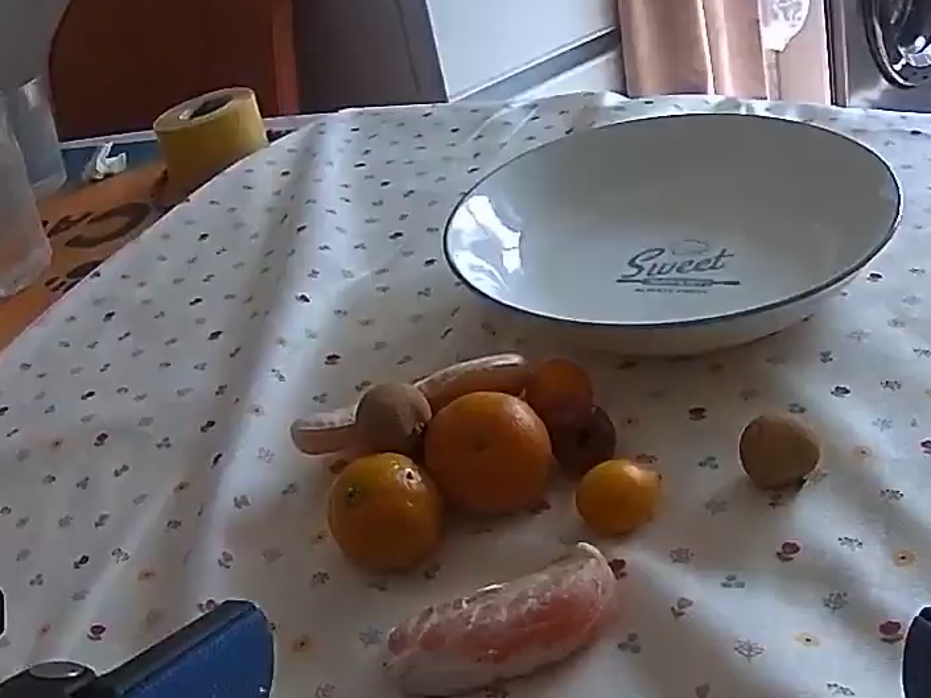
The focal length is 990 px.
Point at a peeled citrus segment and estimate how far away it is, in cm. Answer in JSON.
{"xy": [505, 636], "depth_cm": 27.7}
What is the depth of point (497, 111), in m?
0.689
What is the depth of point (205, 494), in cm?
35.9
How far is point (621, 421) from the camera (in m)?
0.377
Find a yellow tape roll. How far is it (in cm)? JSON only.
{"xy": [207, 136], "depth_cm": 65.7}
